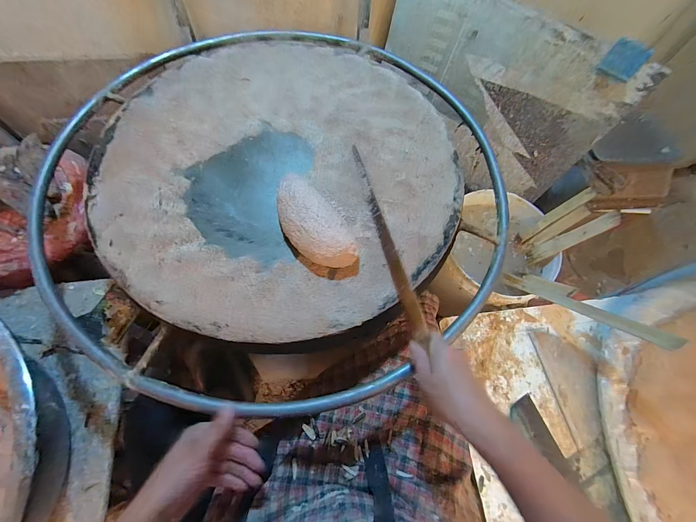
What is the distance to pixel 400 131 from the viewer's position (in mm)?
569

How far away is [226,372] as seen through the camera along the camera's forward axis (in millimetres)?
1026

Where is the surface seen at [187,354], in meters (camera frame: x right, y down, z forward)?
(-0.608, 0.355, 1.114)

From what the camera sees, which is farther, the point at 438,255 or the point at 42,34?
the point at 42,34

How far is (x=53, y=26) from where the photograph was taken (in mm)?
725

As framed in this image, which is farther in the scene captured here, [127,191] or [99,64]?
[99,64]

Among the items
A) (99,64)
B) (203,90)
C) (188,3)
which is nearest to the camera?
(203,90)

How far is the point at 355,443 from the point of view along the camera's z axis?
458 mm

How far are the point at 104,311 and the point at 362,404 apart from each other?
21.89 inches

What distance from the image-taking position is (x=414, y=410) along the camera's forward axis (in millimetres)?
470

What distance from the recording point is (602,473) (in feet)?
1.728

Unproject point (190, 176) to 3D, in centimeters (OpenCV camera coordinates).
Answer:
(-26.6, -14.2, 49.6)

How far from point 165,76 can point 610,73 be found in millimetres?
906

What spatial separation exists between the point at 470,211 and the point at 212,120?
648 millimetres

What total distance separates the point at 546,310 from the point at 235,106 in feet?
2.557

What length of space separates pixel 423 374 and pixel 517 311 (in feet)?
1.343

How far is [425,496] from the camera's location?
1.354ft

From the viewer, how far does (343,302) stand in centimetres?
43.2

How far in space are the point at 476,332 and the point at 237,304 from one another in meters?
0.480

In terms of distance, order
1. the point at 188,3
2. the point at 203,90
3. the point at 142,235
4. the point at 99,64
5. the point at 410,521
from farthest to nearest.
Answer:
the point at 99,64 → the point at 188,3 → the point at 203,90 → the point at 142,235 → the point at 410,521

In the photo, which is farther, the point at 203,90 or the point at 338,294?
the point at 203,90

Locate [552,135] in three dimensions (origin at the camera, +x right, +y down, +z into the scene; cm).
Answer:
(51.6, -31.7, 74.5)

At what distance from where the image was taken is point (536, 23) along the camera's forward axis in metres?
0.628
